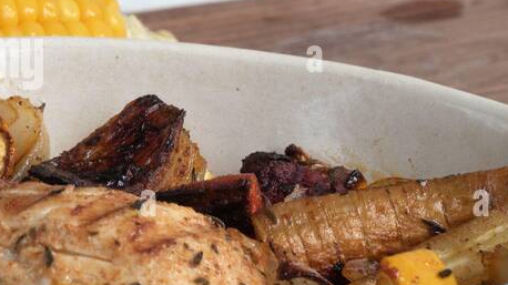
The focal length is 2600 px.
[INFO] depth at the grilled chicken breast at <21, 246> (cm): 54
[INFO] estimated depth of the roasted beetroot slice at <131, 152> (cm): 62
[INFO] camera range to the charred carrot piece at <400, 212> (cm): 59
